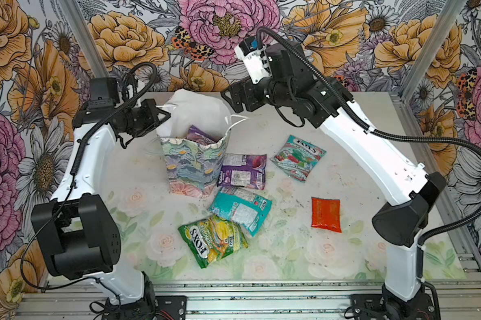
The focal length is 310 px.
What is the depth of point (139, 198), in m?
0.952
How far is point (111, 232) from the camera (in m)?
0.481
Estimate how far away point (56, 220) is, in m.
0.471
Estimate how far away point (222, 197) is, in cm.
92.1
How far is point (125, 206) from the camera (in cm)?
93.9
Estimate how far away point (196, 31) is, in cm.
105.7
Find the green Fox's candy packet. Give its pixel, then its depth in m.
(215, 235), 0.845 m
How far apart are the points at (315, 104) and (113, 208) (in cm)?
72.5
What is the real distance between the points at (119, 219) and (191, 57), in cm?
60.3
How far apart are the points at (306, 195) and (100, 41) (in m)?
0.878
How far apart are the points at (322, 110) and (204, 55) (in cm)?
71.6
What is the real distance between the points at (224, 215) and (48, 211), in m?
0.503
